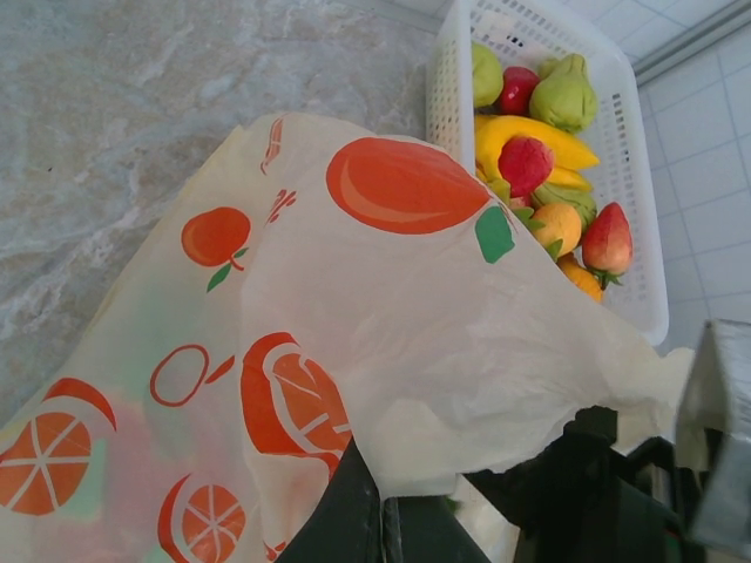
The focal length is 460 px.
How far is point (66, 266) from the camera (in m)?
0.29
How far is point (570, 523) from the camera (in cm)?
16.6
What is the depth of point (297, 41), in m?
0.42
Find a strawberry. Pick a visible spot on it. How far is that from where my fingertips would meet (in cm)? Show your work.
Where the fingertips would meet: at (380, 442), depth ≈ 9.6 cm
Strawberry: at (606, 243), depth ≈ 45.1 cm
Ahead = object depth − fingertip depth = 45.1 − 9.6 = 35.5 cm
Right of the fingertips ≈ 22.7 cm
Down from the fingertips ≈ -7.3 cm
Straight-line distance = √(ahead² + right² + down²) = √(35.5² + 22.7² + (-7.3)²) = 42.8 cm
